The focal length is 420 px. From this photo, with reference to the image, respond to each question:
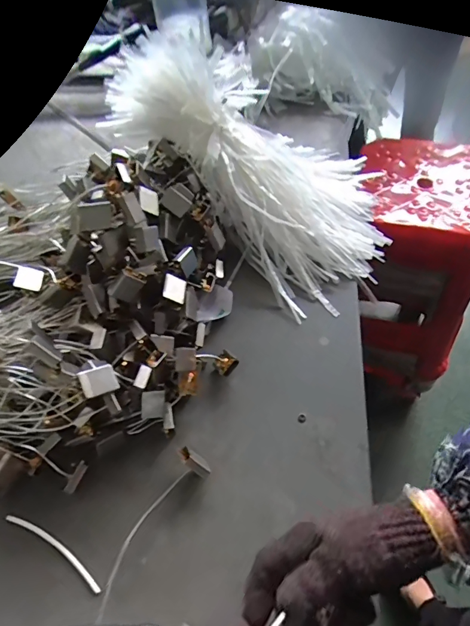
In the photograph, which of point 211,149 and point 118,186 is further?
point 211,149

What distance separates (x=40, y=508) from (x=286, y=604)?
11.44 inches

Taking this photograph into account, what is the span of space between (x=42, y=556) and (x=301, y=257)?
1.542ft

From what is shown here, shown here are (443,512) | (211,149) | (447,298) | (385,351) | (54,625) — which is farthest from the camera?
(385,351)

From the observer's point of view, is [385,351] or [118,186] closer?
[118,186]

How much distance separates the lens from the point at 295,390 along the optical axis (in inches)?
20.11

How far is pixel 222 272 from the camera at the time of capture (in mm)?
576

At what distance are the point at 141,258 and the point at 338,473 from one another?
32.8 centimetres

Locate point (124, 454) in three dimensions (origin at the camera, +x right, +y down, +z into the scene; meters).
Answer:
(-0.126, 0.162, 0.477)

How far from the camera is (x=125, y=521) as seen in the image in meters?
0.447

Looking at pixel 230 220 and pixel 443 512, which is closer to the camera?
pixel 443 512

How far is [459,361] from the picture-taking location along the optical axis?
45.87 inches

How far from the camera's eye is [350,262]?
589mm

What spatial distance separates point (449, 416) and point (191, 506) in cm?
97.9

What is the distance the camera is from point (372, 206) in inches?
25.40

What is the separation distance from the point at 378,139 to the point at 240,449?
70.6 cm

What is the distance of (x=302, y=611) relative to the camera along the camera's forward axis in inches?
11.36

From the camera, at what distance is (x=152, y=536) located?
0.438 meters

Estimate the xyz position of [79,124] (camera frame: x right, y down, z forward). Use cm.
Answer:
(-29.8, -36.1, 79.9)

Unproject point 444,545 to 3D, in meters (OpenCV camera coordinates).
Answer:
(0.157, 0.175, 0.313)

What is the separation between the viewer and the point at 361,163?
68.0 cm

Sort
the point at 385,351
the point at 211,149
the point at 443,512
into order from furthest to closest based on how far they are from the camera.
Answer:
the point at 385,351, the point at 211,149, the point at 443,512

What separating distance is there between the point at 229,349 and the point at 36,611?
0.331m
